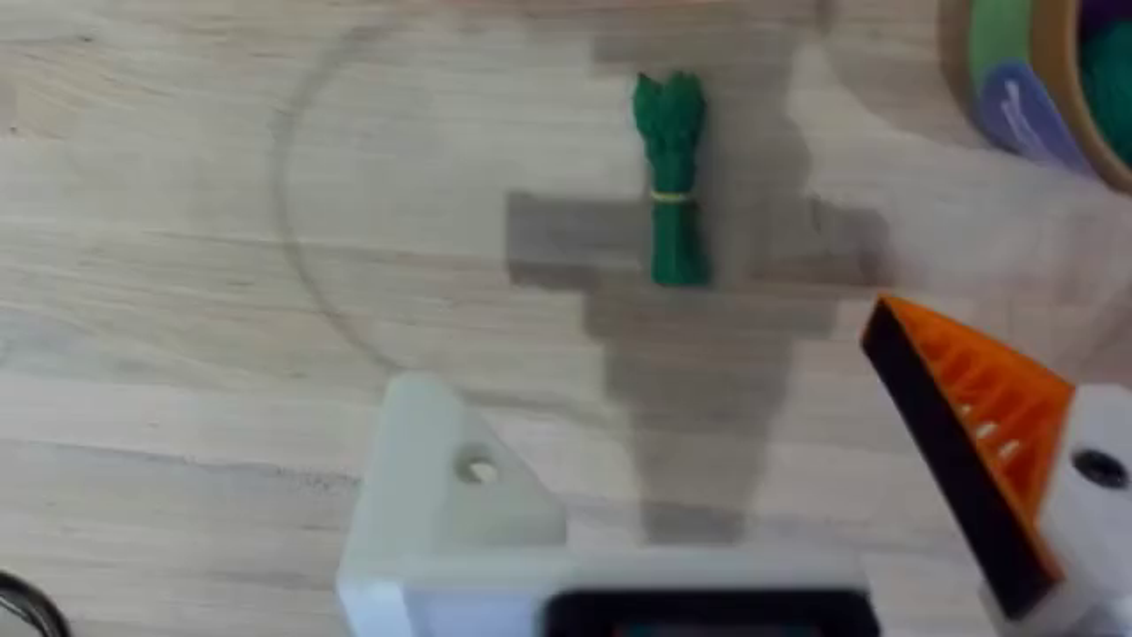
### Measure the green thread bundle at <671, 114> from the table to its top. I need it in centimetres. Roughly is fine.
3 cm

